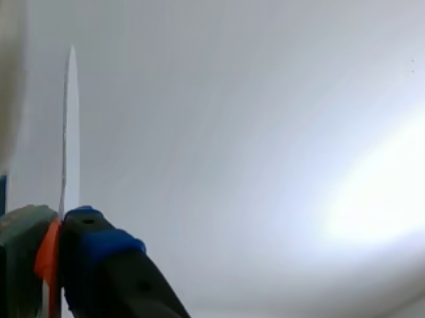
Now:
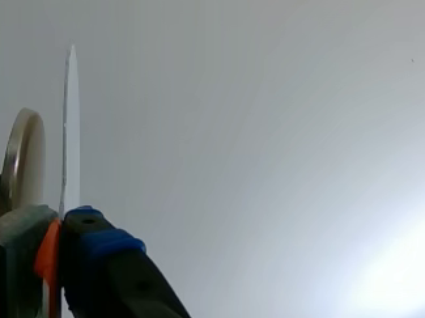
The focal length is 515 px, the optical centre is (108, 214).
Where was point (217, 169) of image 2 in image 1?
[218, 80]
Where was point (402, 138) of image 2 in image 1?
[412, 46]
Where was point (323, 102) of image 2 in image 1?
[333, 7]
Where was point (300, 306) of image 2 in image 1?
[296, 222]
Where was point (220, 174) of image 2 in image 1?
[221, 86]
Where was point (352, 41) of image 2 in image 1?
out of view
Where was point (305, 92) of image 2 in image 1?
out of view
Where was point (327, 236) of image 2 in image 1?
[328, 150]
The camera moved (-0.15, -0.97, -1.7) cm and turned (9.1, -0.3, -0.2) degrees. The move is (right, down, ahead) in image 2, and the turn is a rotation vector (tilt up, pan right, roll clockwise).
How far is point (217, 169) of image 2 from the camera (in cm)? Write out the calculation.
Same point in image 1: (218, 80)
Lens distortion: small
Without the rotation = (218, 80) rotated by (-9.1, 0.3, 0.2) degrees = (218, 165)
Parallax in y = 165 - 169 = -4 px, too small to triangulate
Depth: about 132.6 cm
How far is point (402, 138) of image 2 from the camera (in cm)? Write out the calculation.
Same point in image 1: (412, 46)
Lens distortion: too large to triangulate
Depth: about 121.9 cm
